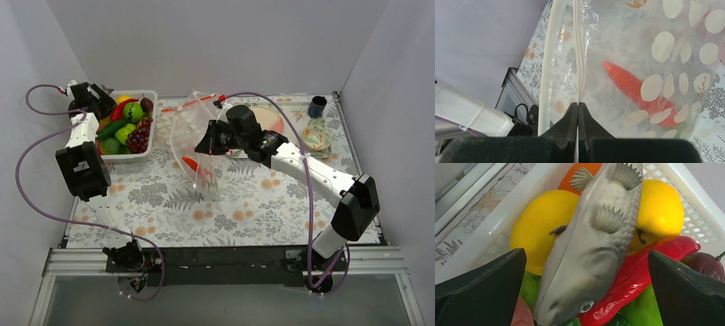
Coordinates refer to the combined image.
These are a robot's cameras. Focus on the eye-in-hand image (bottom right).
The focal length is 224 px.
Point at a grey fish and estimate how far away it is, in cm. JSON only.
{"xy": [599, 231], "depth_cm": 13.6}
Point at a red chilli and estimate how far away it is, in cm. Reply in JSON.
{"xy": [636, 270], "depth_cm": 17.6}
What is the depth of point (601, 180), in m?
0.144
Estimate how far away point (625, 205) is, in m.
0.146
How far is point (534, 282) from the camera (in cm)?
19.9
